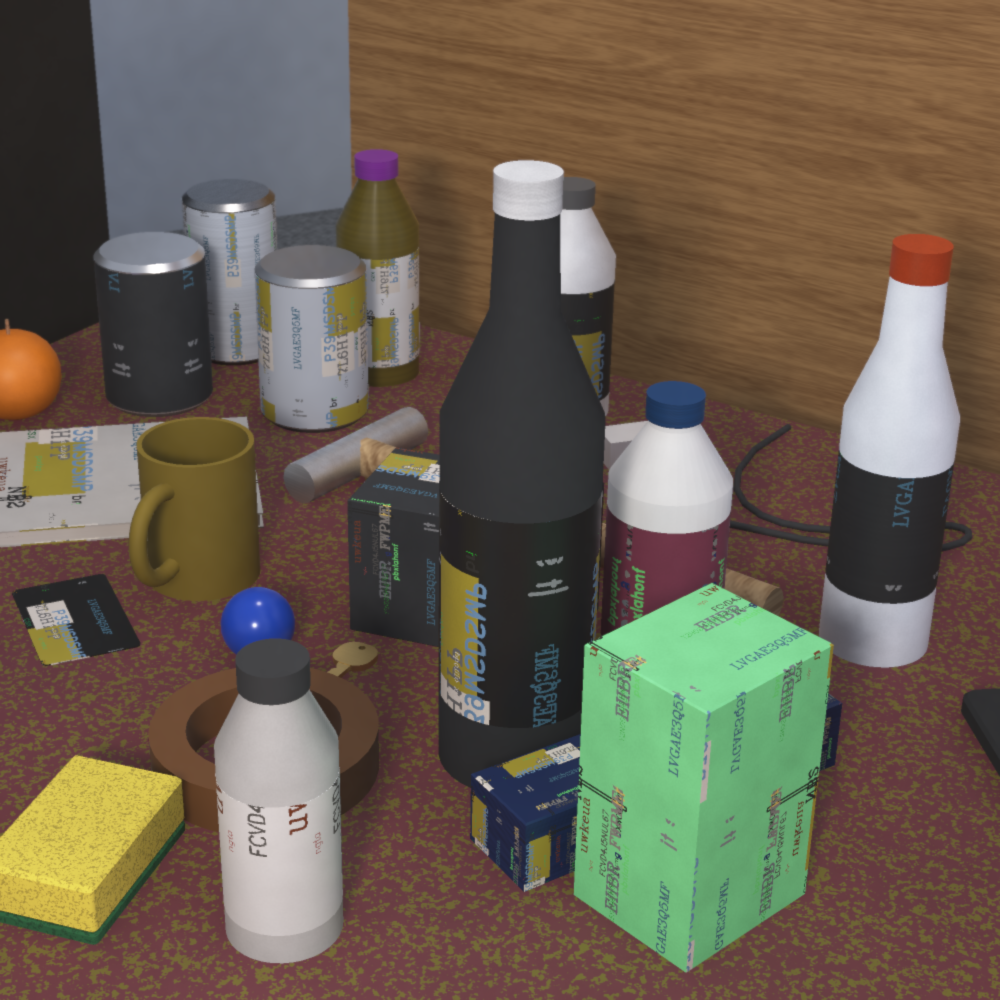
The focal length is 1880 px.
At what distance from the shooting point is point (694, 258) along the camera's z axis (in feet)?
5.033

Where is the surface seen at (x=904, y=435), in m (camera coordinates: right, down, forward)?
(0.206, -0.033, 0.958)

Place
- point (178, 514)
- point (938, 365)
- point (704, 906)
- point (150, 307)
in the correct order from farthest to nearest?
1. point (150, 307)
2. point (178, 514)
3. point (938, 365)
4. point (704, 906)

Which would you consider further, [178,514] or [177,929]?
[178,514]

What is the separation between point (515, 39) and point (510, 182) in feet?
2.588

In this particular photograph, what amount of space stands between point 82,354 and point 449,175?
40.3 centimetres

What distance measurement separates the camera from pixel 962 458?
4.835 ft

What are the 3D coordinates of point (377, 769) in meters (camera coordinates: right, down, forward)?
(-0.060, 0.132, 0.924)

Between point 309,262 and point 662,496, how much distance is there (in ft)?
1.302

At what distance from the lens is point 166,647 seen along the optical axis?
1026mm

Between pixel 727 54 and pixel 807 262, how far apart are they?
17.3cm

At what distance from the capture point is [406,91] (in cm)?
162.4

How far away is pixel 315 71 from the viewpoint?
14.434 feet

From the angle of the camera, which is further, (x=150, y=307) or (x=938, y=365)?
(x=150, y=307)

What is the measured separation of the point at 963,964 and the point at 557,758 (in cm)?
20.1

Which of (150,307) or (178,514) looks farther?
(150,307)

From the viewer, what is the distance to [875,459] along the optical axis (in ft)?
3.178

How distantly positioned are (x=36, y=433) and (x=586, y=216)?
38.9cm

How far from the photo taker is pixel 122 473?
1.189 metres

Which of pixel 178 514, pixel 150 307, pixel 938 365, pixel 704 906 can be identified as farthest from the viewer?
pixel 150 307

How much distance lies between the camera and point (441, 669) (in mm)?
909

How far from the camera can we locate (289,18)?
14.163 ft

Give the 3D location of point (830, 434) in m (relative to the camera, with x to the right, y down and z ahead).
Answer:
(0.225, -0.045, 1.283)
